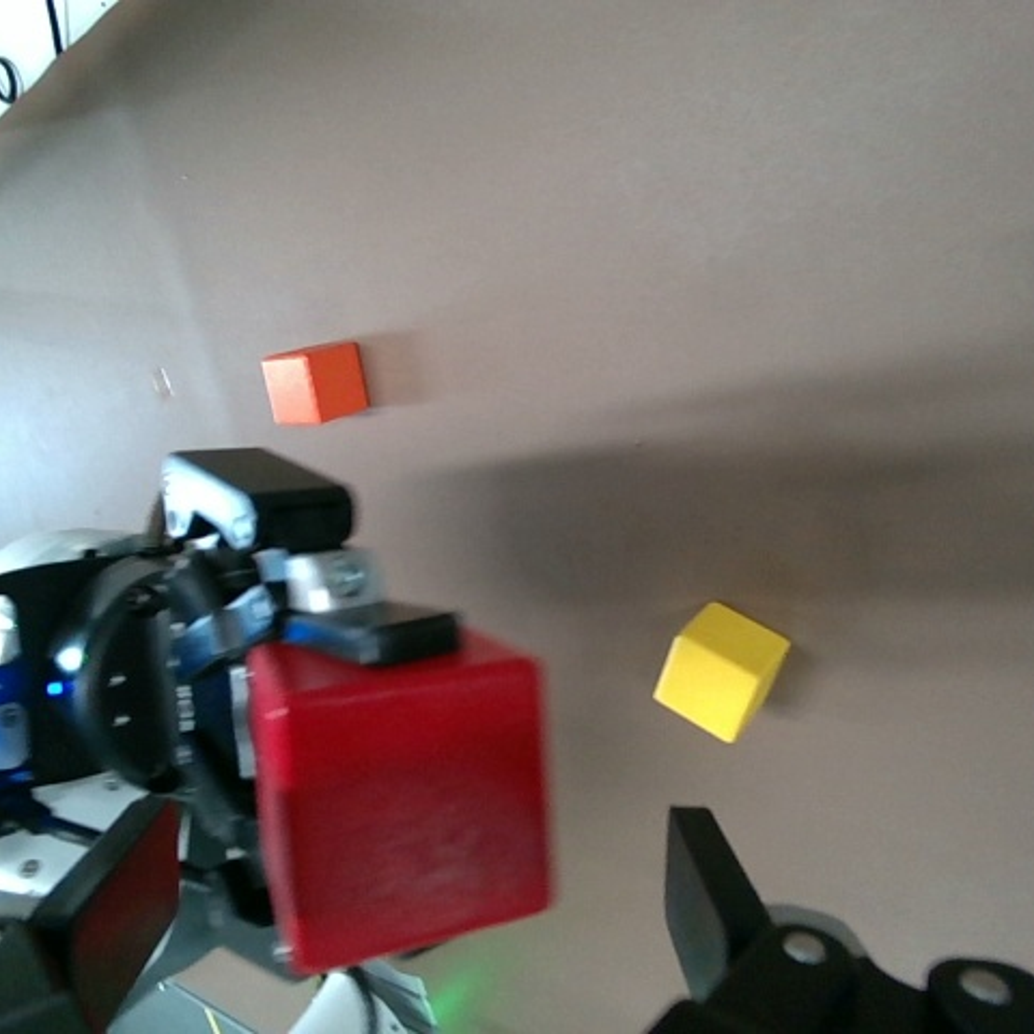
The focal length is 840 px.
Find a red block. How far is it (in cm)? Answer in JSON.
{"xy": [401, 785], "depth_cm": 16.6}
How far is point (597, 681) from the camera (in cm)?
57.1
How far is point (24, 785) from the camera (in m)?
0.194
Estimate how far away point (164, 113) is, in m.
0.655
